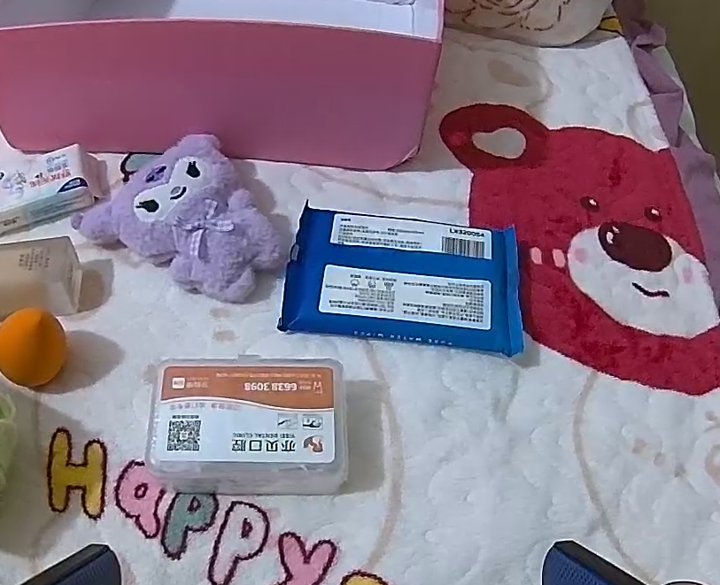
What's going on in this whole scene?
An assortment of small things is spread over a pale, cartoon-patterned blanket, with a pink box at the back. There's a purple stuffed toy, a blue packet, a labelled plastic case, a beige bottle or tube and an orange teardrop-shaped item. Two dark gripper tips poke in at the bottom edge.
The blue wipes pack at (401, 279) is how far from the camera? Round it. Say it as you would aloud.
Fourteen inches.
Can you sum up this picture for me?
Several small items, including a plush toy, a blue packet and a clear plastic case, lie on a soft white blanket with a red bear design, in front of a pink box.
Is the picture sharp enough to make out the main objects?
Yes, though a little soft
